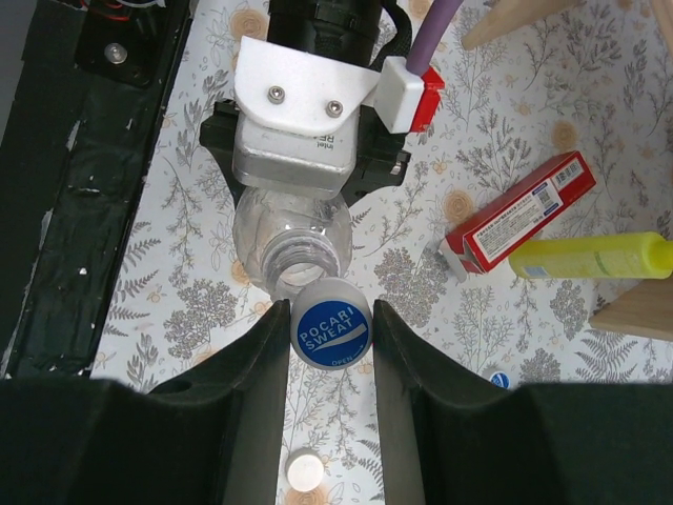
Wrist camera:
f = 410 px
Q1. I need the labelled bottle at pixel [292, 239] at the yellow squeeze bottle at pixel [632, 255]. Do I move it left or right in the picture?
A1. right

Q2. If the gripper picked up the labelled bottle at pixel [292, 239], would it bring it closer to the camera or farther from the camera to place it at the yellow squeeze bottle at pixel [632, 255]?
A2. farther

